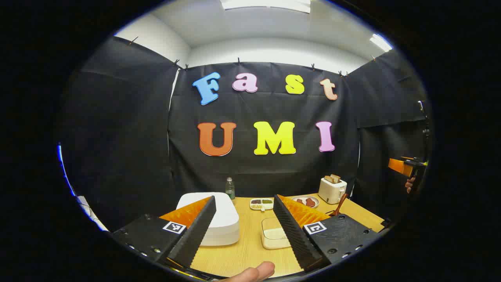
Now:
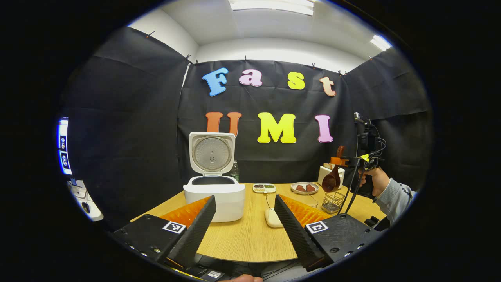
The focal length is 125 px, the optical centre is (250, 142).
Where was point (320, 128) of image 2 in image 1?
[322, 136]
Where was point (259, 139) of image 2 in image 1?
[256, 151]
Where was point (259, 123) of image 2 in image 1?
[255, 134]
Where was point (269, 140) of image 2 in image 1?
[267, 151]
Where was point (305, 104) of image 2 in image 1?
[304, 110]
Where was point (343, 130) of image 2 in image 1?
[345, 137]
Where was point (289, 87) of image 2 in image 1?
[287, 91]
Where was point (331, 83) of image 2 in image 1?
[332, 85]
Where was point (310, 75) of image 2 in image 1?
[310, 78]
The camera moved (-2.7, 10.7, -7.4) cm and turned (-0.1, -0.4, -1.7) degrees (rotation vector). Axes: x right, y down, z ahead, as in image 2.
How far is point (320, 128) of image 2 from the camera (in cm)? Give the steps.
Same point in image 1: (322, 136)
Lens distortion: too large to triangulate
Depth by eye: about 99.6 cm
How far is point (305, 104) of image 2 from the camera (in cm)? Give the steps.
Same point in image 1: (304, 110)
Lens distortion: too large to triangulate
Depth by eye: about 101.7 cm
